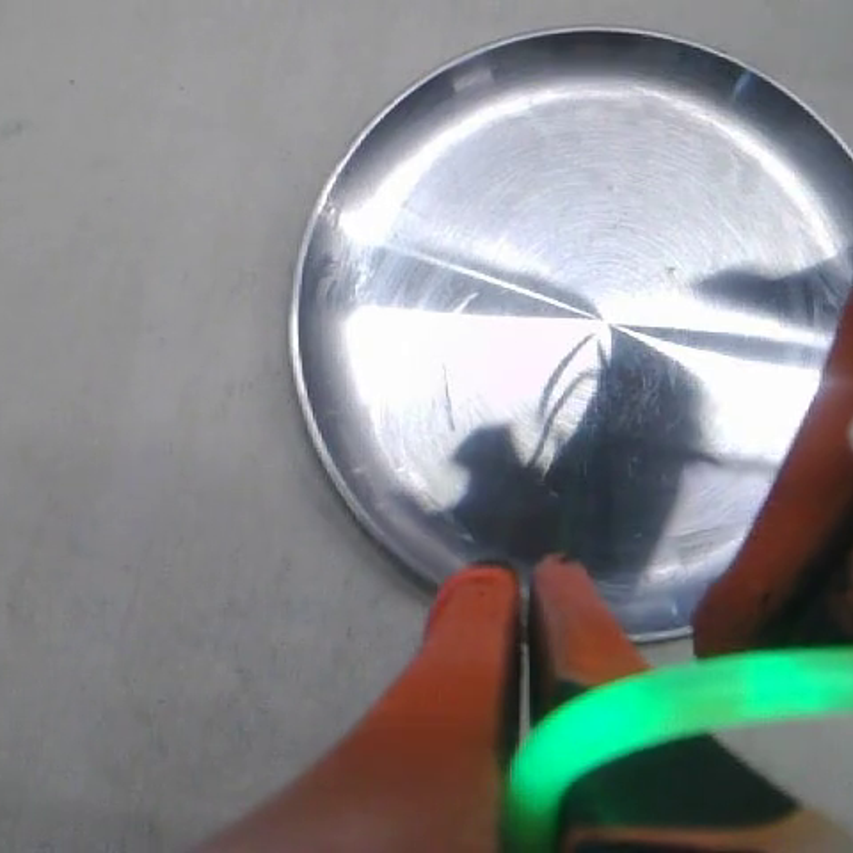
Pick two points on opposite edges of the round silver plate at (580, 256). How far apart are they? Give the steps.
Actual size ≈ 23.8 cm
Edge pixels: (478, 559), (652, 37)
Size in pixels = sqrt((652 - 478)^2 + (559 - 37)^2) = 550 px
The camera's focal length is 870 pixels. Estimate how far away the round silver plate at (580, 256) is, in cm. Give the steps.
Distance from the camera = focal length * actual size / size in pixels = 870 * 23.8 / 550 = 37.6 cm
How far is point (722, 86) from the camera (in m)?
0.390
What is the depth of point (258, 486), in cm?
35.5
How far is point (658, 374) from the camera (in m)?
0.375
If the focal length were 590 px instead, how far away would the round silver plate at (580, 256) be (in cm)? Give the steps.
Distance from the camera = focal length * actual size / size in pixels = 590 * 23.8 / 550 = 25.5 cm
